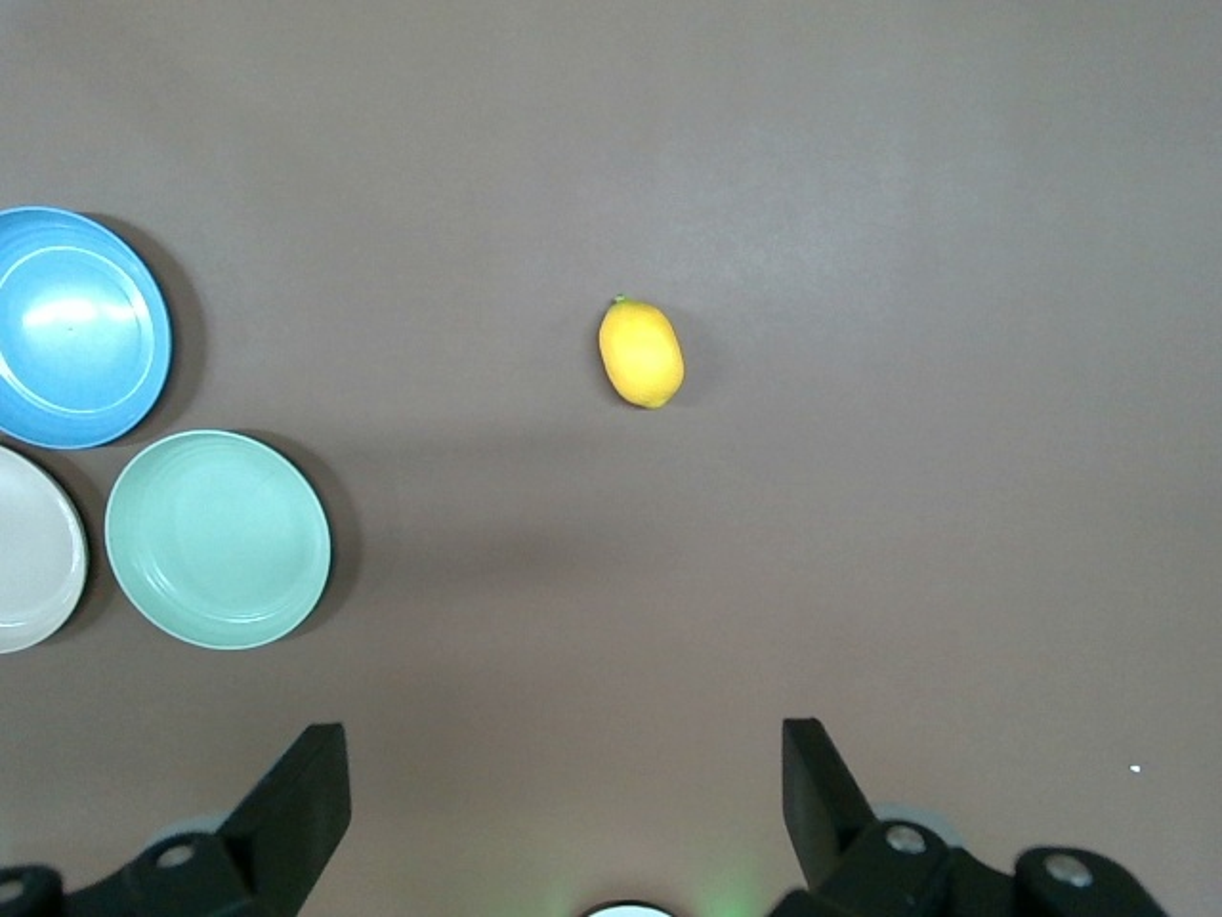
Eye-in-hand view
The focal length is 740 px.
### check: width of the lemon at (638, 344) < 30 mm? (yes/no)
No

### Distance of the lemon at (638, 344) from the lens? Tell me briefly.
557 mm.

